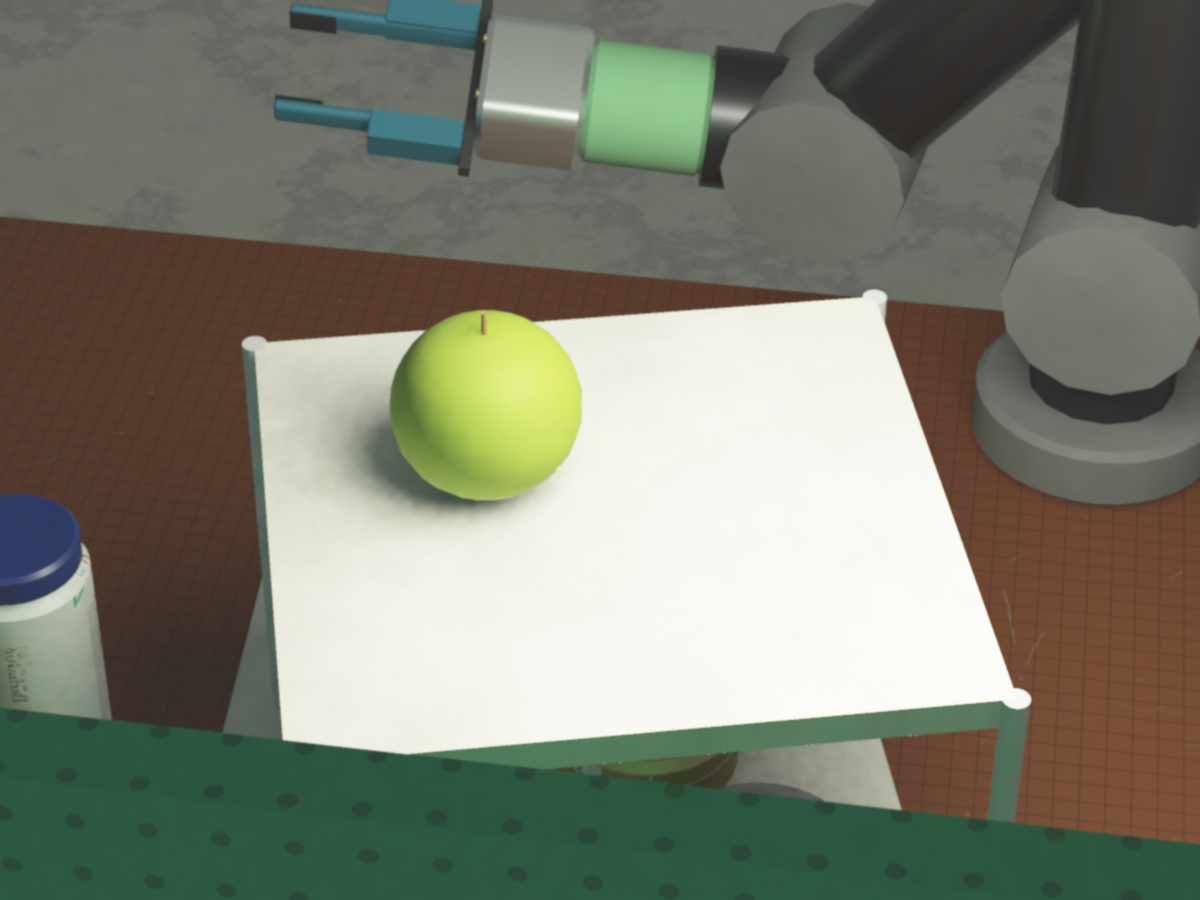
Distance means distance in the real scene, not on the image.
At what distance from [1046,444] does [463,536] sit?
0.443m

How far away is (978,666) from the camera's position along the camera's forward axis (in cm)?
111.7

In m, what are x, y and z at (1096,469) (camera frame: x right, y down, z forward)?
(0.253, 0.010, 1.508)

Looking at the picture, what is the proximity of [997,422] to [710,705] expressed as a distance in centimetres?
47.5

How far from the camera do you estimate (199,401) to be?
1591 mm

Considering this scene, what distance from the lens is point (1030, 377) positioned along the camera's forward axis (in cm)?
155.0

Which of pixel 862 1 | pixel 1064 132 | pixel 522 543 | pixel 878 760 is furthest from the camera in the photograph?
pixel 862 1

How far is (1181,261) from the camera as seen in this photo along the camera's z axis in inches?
56.61

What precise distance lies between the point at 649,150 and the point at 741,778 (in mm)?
384

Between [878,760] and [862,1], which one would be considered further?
[862,1]

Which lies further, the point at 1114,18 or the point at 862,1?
the point at 862,1

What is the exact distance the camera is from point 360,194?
3132 mm

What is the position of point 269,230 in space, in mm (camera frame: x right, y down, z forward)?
(-344, -228, 3078)

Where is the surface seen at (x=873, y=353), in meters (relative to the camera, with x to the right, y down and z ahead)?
(0.117, -0.041, 1.270)

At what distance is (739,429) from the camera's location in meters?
1.229

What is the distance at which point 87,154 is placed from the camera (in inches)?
125.53

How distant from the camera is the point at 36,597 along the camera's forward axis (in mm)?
1257

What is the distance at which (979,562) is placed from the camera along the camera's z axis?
149.2 cm

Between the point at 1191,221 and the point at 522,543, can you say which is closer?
the point at 522,543

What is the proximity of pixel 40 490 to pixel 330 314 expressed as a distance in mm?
208

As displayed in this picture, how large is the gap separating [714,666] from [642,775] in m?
0.202

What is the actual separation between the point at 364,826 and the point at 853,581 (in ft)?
1.915

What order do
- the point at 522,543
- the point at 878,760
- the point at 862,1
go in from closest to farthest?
the point at 522,543
the point at 878,760
the point at 862,1
